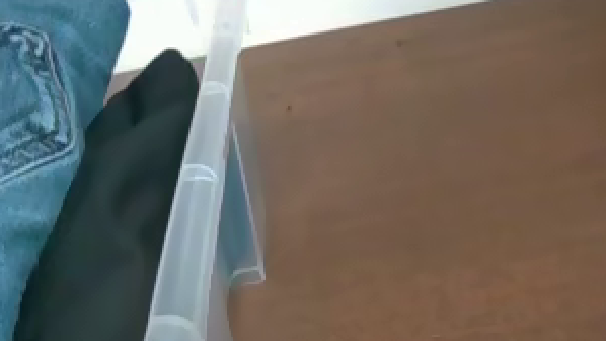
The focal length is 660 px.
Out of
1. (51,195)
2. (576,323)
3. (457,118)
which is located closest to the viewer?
(51,195)

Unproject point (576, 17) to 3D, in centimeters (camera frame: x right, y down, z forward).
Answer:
(22.8, -12.7, 54.0)

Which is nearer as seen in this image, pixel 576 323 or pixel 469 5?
pixel 576 323

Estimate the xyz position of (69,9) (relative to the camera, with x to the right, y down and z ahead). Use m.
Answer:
(-0.105, -0.073, 0.302)

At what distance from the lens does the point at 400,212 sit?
367 millimetres

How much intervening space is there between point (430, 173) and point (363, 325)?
4.85 inches

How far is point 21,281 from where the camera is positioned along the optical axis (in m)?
0.202

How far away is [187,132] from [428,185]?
0.173m

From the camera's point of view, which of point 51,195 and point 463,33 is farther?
point 463,33

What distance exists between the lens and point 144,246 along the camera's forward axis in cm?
20.8

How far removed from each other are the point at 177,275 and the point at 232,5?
0.588 ft

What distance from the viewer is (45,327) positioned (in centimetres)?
19.1

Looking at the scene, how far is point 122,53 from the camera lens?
1.161 ft

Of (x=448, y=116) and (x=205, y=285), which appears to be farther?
(x=448, y=116)

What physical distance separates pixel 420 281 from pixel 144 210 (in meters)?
0.153

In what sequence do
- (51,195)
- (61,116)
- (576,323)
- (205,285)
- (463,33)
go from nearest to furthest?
(205,285) < (51,195) < (61,116) < (576,323) < (463,33)

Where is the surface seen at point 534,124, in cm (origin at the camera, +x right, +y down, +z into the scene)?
(14.8, -2.9, 41.7)

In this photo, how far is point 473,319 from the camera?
0.962ft

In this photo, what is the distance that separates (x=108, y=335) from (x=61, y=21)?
0.169 m

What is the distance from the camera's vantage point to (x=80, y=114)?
270 mm

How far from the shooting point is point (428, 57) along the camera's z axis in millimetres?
522

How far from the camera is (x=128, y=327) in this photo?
0.184 meters

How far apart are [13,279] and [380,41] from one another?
0.421m
